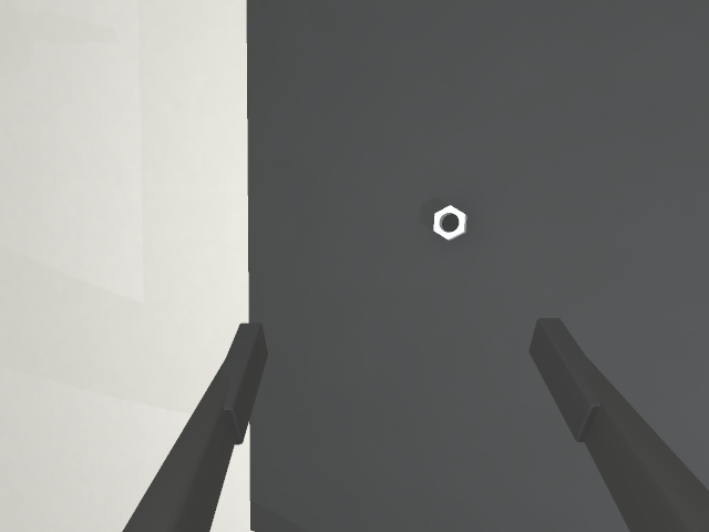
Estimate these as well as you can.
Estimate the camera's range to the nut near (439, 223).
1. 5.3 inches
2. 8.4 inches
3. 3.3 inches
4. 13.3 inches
4. 13.3 inches
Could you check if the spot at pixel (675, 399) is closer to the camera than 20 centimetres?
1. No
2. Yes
1. No
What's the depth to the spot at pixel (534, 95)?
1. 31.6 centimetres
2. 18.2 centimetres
1. 31.6 centimetres
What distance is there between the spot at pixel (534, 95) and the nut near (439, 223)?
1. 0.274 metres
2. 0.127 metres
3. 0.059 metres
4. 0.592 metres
2. 0.127 metres
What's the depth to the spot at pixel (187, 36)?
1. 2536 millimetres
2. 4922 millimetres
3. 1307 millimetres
3. 1307 millimetres
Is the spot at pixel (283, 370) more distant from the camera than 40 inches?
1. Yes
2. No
2. No
